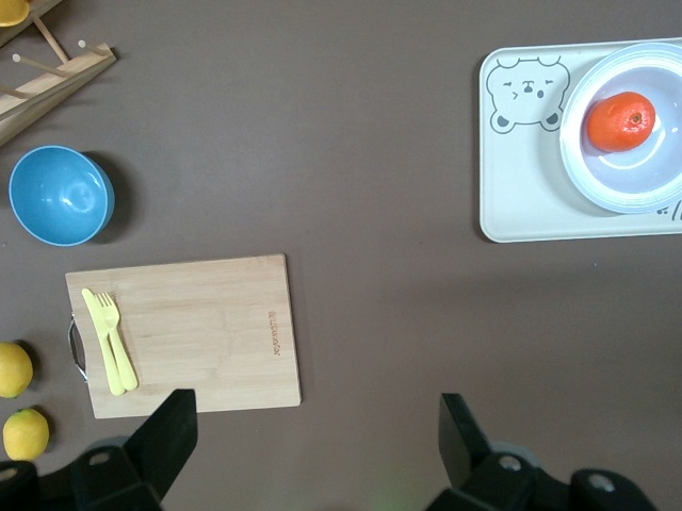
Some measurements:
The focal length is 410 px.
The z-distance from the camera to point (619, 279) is 61.1cm.
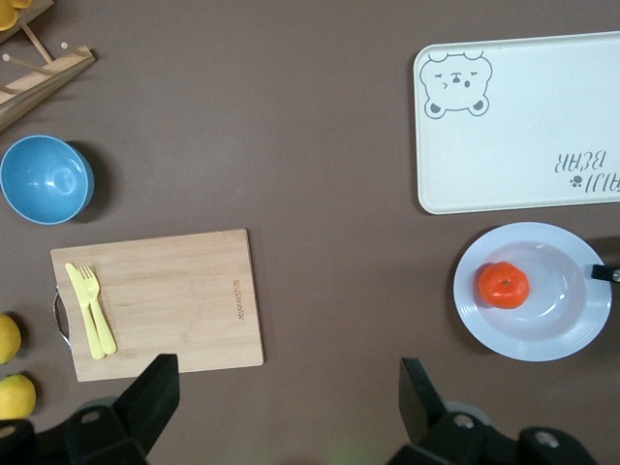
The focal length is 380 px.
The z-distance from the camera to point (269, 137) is 61.0cm.
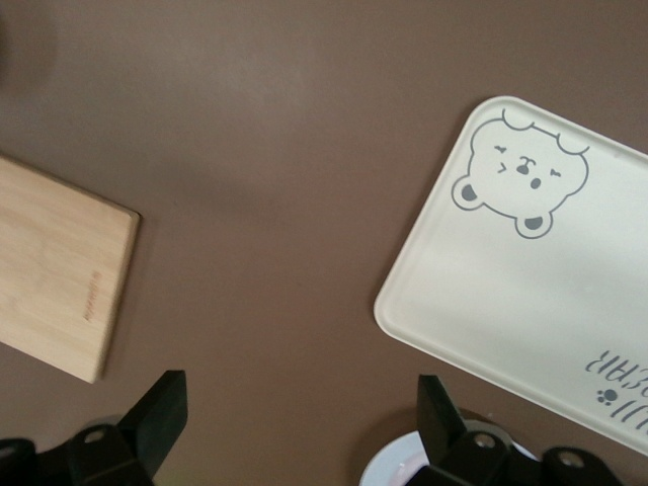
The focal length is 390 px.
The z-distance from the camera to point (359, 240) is 42.2cm.
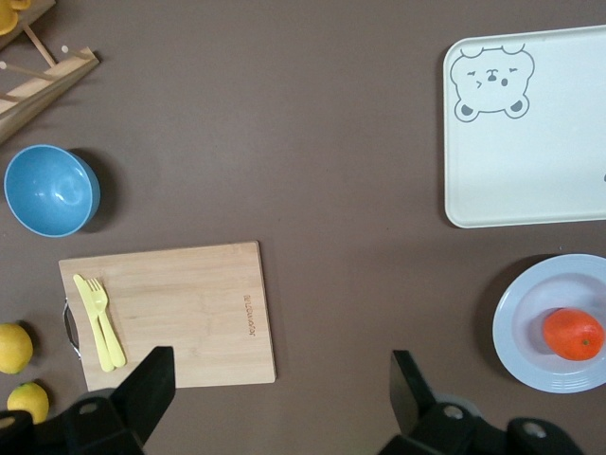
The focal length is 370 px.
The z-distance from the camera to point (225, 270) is 57.7cm.
